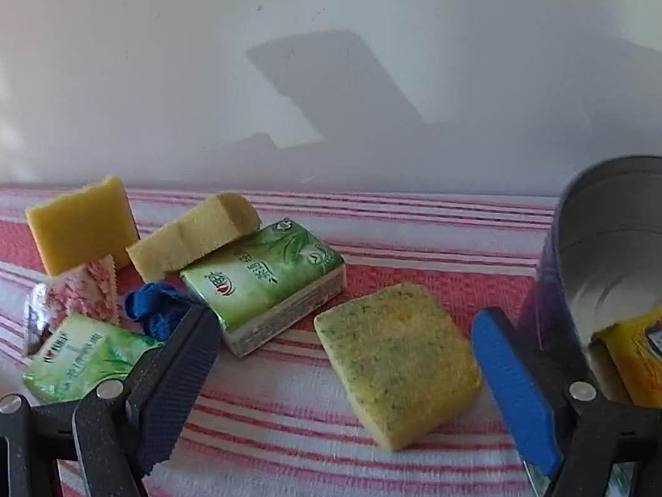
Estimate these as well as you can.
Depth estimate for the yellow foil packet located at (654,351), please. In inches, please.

5.1 in

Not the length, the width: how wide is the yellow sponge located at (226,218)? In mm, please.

23 mm

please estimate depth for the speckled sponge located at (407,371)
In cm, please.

14.6 cm

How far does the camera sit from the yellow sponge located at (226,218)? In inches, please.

7.4 in

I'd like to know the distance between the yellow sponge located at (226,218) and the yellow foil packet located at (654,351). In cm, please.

22.6 cm

